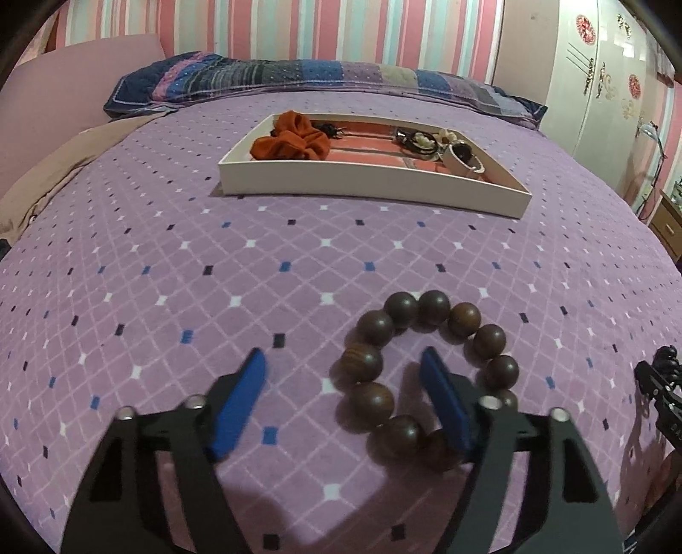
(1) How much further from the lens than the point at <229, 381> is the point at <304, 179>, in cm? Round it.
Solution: 14
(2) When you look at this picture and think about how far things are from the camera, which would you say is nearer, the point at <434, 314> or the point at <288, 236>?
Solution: point at <434, 314>
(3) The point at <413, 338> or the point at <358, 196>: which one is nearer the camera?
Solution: point at <413, 338>
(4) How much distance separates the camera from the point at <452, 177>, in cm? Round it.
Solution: 22
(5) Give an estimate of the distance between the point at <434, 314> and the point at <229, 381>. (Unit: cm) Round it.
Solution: 11
